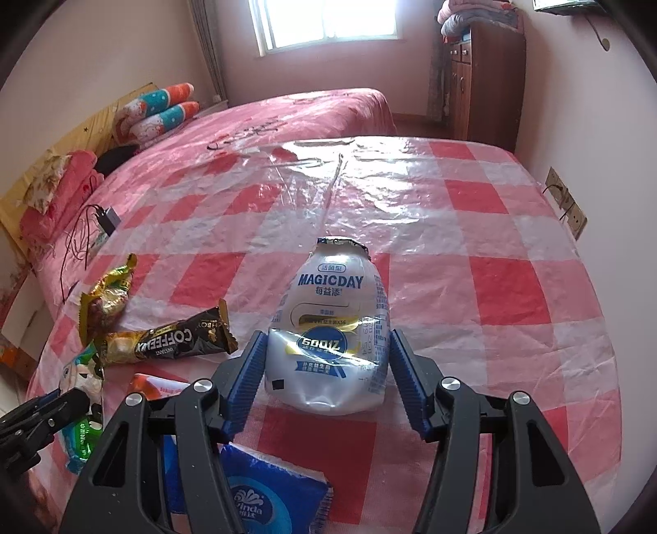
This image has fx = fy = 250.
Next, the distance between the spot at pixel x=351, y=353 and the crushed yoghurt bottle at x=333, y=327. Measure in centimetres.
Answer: 1.5 cm.
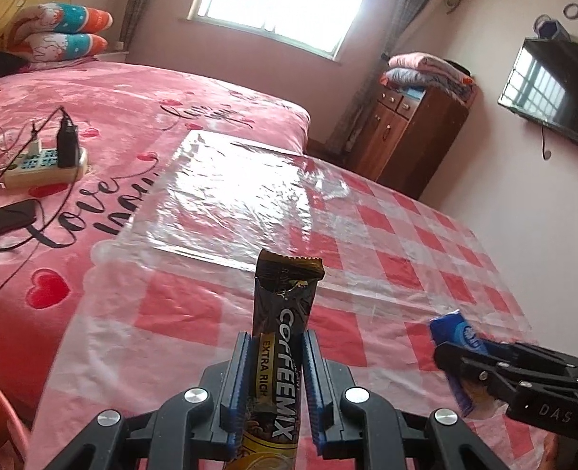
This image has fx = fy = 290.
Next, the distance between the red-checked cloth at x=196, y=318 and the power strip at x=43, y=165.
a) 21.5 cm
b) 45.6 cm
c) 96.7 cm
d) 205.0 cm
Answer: b)
